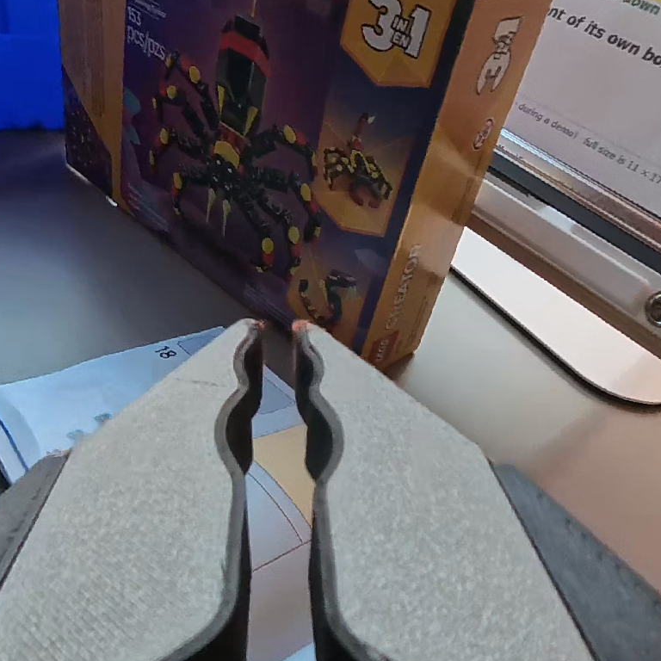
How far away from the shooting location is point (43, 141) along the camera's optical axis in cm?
37.0

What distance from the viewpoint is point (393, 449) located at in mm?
98

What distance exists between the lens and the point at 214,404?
105 millimetres

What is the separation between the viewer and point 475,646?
69 millimetres

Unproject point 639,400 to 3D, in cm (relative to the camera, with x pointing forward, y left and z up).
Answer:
(29.9, -12.8, -3.2)

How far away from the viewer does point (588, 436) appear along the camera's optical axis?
0.918ft

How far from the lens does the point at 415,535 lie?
0.271 ft

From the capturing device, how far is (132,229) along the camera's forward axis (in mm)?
324

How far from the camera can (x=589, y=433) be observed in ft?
0.92

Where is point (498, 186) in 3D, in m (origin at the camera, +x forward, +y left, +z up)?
(0.261, -0.059, 0.049)

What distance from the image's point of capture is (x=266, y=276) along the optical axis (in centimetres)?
28.0
